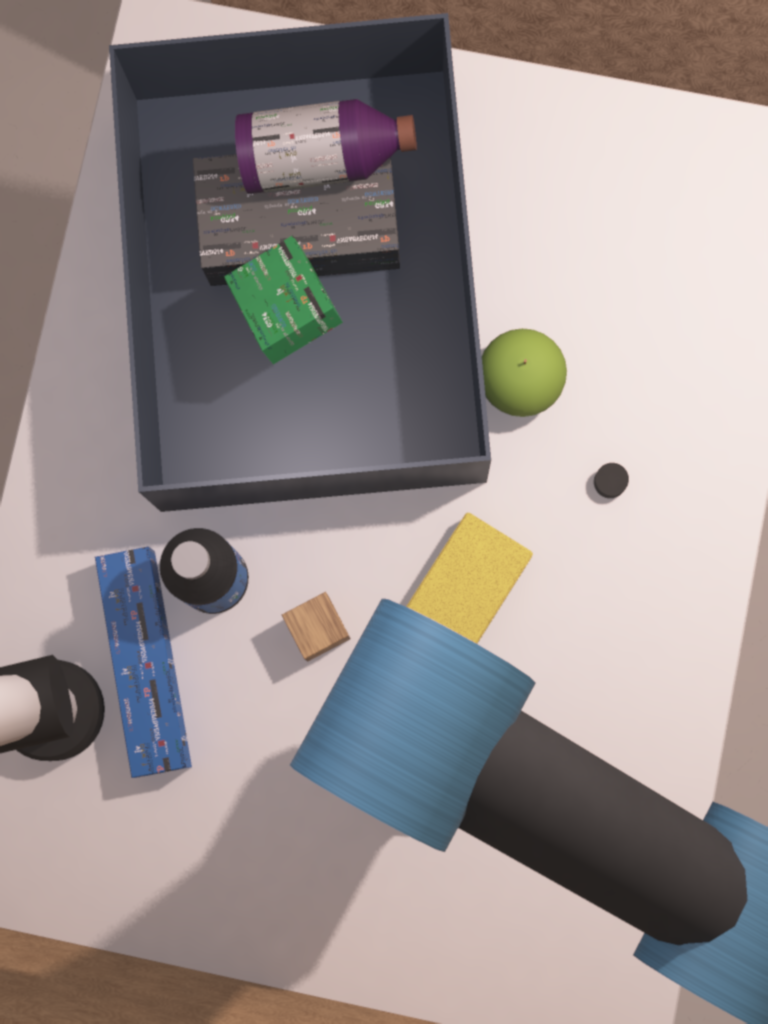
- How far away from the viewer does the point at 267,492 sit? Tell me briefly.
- I'd say 4.9 feet.
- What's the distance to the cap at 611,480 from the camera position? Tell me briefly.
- It's 5.0 feet away.
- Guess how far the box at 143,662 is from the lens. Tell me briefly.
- About 4.9 feet from the camera.
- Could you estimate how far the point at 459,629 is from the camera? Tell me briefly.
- It's roughly 4.9 feet from the lens.
